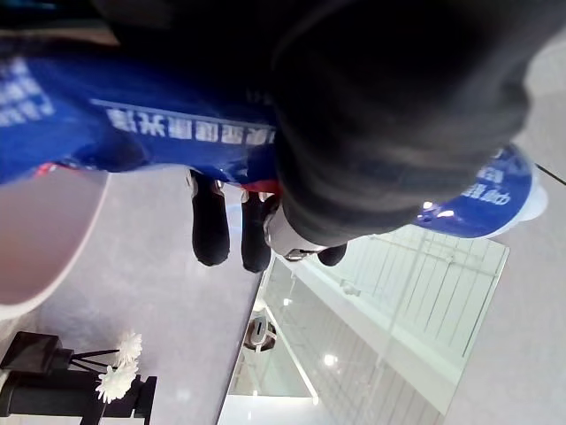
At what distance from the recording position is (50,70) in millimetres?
65

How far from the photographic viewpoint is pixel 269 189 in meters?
0.10

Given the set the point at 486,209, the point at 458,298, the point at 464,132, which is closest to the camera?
the point at 464,132

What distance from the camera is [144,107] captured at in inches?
2.98

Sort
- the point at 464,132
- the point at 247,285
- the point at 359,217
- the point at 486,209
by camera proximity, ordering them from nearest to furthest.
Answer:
the point at 464,132 → the point at 359,217 → the point at 486,209 → the point at 247,285

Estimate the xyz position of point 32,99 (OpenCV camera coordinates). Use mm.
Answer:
(-65, -31, 66)

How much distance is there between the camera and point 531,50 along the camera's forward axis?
44mm

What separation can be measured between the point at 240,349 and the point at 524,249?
767 mm

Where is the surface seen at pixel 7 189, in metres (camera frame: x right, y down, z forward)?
(-0.222, -0.025, 0.207)

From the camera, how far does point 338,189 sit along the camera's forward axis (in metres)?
0.07

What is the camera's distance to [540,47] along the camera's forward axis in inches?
1.77

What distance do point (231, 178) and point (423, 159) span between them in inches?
2.56

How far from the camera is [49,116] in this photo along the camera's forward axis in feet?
0.23

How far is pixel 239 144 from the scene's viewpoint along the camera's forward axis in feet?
0.29

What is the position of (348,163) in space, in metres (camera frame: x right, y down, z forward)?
(0.014, -0.014, 0.064)

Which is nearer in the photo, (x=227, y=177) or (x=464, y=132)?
(x=464, y=132)

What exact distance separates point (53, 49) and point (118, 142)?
0.084ft

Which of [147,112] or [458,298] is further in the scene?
[458,298]

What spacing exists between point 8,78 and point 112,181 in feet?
1.16

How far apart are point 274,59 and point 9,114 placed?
6.8cm

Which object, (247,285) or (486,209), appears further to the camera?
(247,285)

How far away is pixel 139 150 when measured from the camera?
85mm
